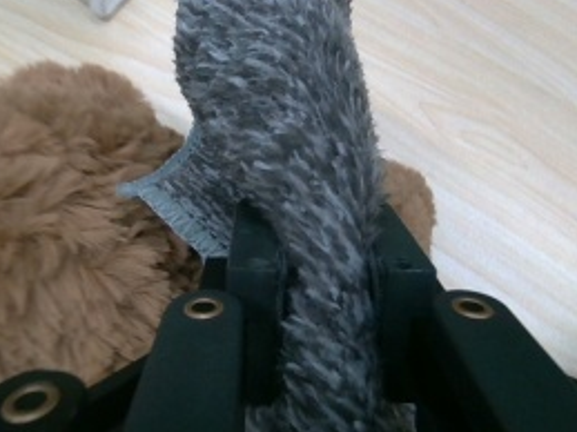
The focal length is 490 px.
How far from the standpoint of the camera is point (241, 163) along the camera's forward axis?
0.284 feet

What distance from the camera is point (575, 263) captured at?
23.6cm

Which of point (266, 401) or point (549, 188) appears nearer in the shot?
point (266, 401)

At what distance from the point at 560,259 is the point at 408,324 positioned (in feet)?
0.627

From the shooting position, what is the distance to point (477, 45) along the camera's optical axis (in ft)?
0.903

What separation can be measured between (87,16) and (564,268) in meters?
0.285

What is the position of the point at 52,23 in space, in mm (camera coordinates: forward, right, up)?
(267, -135, 111)

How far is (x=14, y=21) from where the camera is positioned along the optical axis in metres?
0.266

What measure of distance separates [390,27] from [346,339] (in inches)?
9.47

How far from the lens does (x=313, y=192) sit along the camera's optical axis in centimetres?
8.3

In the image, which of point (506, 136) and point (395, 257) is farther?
point (506, 136)

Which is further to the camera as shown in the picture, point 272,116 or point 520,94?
point 520,94

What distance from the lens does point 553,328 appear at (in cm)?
22.5

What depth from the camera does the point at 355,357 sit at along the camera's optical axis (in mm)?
79

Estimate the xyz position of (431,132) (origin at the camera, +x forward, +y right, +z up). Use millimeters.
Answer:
(255, 74, 44)

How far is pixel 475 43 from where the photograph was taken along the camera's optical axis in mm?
276

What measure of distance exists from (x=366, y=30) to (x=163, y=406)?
26.2 centimetres

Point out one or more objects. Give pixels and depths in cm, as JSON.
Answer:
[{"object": "fuzzy grey fabric", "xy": [286, 110], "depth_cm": 8.5}]
